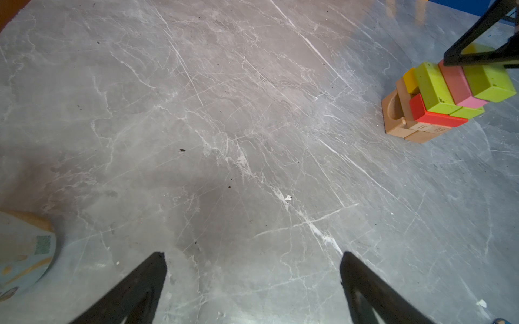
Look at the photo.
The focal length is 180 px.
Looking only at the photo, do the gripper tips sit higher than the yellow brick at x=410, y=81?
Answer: no
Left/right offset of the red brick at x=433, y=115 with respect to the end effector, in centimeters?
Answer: 21.9 centimeters right
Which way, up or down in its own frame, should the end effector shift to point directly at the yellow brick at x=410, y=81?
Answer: up
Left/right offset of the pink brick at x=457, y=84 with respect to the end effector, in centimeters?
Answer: 23.4 centimeters right
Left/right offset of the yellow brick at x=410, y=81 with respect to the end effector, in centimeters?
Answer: 21.5 centimeters right
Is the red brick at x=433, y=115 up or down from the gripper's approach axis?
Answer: up
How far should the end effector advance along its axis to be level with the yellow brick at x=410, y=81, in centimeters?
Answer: approximately 19.8 centimeters
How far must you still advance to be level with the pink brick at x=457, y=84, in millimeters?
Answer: approximately 154 millimeters
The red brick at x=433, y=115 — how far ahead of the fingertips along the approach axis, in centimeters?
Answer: approximately 15.3 centimeters
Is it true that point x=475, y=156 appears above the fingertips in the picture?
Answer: yes
